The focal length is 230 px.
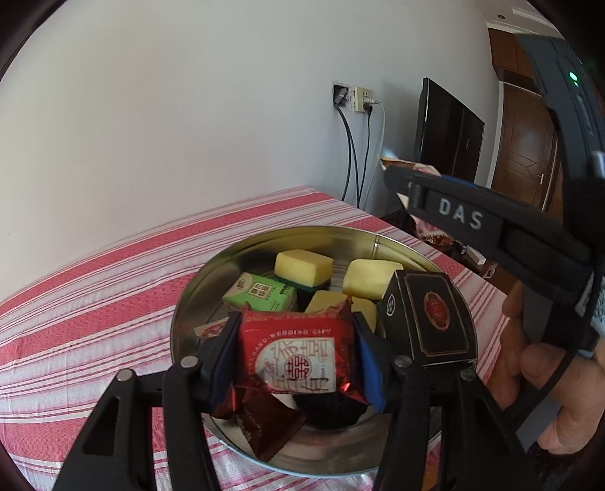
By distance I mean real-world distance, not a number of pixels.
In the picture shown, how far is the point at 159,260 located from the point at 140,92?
333 mm

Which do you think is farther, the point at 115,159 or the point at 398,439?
the point at 115,159

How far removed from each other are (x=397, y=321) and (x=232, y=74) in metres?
0.527

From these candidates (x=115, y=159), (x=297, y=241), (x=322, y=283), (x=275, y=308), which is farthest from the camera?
(x=115, y=159)

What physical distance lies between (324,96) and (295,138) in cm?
15.3

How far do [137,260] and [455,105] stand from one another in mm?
1045

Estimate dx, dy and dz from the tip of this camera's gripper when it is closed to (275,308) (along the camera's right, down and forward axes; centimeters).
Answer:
(-1.9, 1.4, 9.0)

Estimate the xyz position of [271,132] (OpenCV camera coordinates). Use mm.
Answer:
(-56, -298, 496)

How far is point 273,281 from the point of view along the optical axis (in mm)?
250

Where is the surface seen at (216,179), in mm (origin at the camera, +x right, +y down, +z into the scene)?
(-179, -175, 483)

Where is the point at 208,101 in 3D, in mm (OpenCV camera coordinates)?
(-179, -323, 376)

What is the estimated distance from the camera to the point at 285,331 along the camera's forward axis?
3.91 inches

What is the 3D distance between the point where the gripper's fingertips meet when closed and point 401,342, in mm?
77

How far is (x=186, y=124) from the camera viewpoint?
37.8 centimetres

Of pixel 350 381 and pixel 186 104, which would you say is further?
pixel 186 104

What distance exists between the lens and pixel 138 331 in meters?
0.226

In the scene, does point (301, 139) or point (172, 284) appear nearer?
point (172, 284)

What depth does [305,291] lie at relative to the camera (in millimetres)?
243

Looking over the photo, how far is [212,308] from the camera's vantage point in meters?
0.228

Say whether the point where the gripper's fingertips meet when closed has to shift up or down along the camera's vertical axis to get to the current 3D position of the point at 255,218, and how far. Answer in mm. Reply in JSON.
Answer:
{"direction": "up", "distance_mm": 113}

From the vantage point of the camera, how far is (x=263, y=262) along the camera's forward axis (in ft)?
0.913

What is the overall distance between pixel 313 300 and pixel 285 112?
477 millimetres

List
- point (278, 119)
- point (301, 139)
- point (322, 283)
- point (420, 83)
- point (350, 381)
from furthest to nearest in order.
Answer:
point (420, 83) > point (301, 139) > point (278, 119) > point (322, 283) > point (350, 381)

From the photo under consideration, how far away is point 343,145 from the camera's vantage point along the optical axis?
63.2 centimetres

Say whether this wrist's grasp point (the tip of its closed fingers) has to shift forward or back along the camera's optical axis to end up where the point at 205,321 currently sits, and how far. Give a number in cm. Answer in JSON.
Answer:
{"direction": "forward", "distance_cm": 8.5}

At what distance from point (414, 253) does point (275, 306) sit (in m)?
0.162

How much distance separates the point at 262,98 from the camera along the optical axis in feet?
1.426
